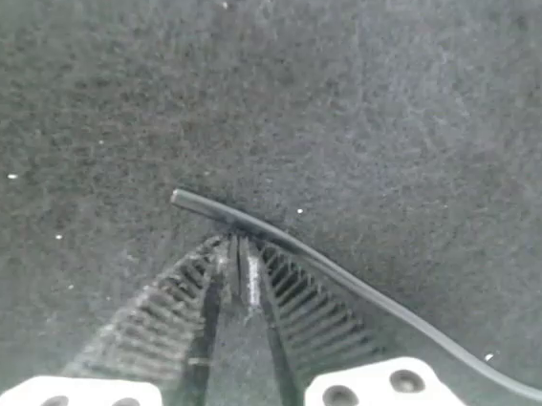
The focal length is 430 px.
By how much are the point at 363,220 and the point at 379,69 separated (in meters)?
0.040

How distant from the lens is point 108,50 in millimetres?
99

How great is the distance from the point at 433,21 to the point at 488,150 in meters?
0.037

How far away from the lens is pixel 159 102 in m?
0.103

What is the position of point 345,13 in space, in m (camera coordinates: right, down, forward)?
(0.017, -0.044, 0.100)

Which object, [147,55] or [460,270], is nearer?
[147,55]

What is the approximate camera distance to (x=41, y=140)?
0.105m

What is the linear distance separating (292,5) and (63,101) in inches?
2.28

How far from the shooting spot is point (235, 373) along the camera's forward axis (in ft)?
0.435

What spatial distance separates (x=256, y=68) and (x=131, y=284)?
0.220ft

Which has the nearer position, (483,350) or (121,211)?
(121,211)

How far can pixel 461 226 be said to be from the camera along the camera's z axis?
0.121 m

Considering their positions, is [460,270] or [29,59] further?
[460,270]

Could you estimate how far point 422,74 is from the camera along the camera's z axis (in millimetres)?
105

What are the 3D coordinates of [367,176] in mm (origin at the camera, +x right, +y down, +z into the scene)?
(25, -7, 114)

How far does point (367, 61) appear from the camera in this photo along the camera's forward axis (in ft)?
0.340

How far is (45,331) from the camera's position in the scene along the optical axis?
12.6 cm

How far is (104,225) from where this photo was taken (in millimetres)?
114

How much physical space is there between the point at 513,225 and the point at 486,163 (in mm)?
21

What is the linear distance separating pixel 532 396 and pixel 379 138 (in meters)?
0.102

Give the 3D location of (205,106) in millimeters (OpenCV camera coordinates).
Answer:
(-16, -23, 104)
